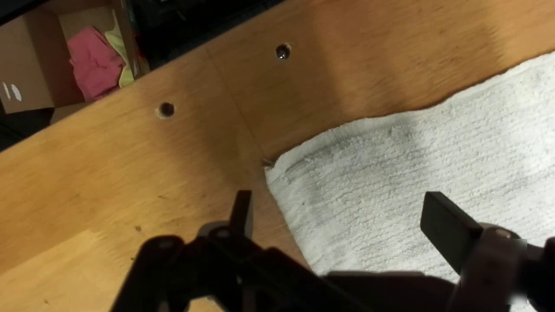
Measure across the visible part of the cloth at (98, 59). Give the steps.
Actual size ≈ 14.4 cm
Endpoints: (74, 73), (115, 51)
Size in pixels = √((115 − 74)² + (73 − 51)²) = 47 px
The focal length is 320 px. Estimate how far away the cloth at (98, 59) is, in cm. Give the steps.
Depth = focal length × actual size / size in pixels = 320 × 14.4 / 47 = 98.0 cm
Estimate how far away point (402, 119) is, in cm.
20.9
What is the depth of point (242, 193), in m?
0.150
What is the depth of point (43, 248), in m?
0.213
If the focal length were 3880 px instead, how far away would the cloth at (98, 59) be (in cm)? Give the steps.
Depth = focal length × actual size / size in pixels = 3880 × 14.4 / 47 = 1188.8 cm
